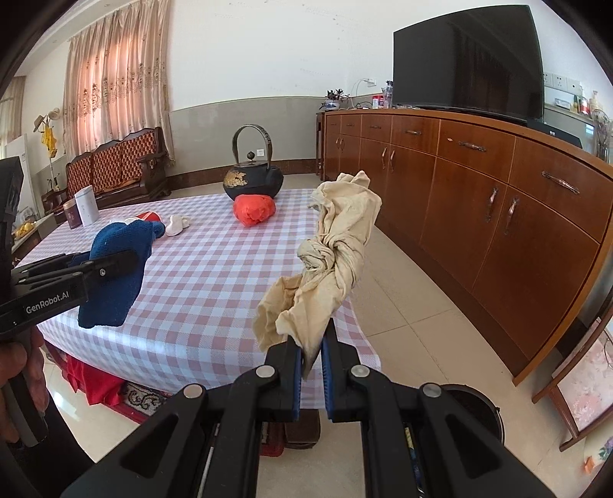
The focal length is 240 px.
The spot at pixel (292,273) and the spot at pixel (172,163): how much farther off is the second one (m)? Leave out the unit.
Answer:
1.9
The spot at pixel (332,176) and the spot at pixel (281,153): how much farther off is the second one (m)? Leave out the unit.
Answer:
0.5
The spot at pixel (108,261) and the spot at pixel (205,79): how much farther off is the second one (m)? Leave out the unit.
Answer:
1.7
